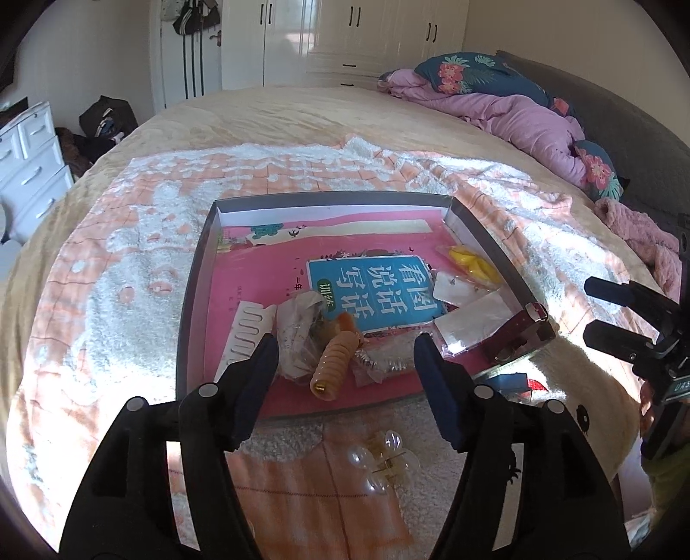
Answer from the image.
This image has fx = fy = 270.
1. Which of the point at 299,224 and the point at 369,431 is at the greater distance from the camera?
(A) the point at 369,431 (B) the point at 299,224
B
2. Depth reading at the point at 520,346?
(A) 2.3 centimeters (B) 17.3 centimeters (C) 4.5 centimeters (D) 8.8 centimeters
B
3. farther from camera: the point at 171,384 than the point at 189,165?
(A) No (B) Yes
A
4. camera to the point at 558,259 distance pls
(A) 32.4 centimeters (B) 11.0 centimeters (C) 22.6 centimeters (D) 15.7 centimeters
A
